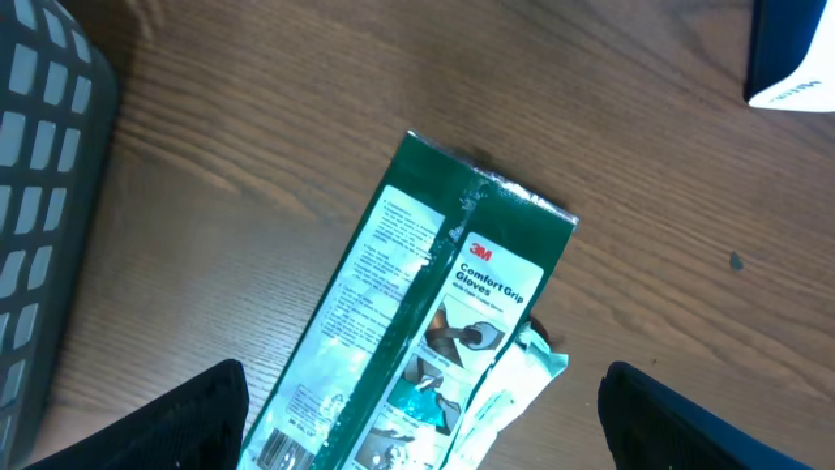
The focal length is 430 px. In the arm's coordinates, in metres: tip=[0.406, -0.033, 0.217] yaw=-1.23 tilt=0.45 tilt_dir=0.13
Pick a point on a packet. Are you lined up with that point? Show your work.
Packet: at (457, 246)
Where the gripper would land: (389, 276)
Gap right in the image ~ 0.047 m
Gap up in the image ~ 0.023 m
Image right, in the arm's axes = (cos(yaw), sin(yaw)) = (cos(-1.23), sin(-1.23)) = (0.334, -0.942)
Image up, in the arm's axes = (-sin(yaw), cos(yaw)) = (0.942, 0.334)
Move = gap right * image right + gap up * image up = 0.047 * (0.334, -0.942) + 0.023 * (0.942, 0.334) = (0.037, -0.037) m
New position = tip + move = (0.406, -0.033) + (0.037, -0.037) = (0.443, -0.070) m
Distance to move = sqrt(0.037**2 + (-0.037)**2) = 0.052 m
Lined up (within 0.02 m)? 0.052 >= 0.02, so no
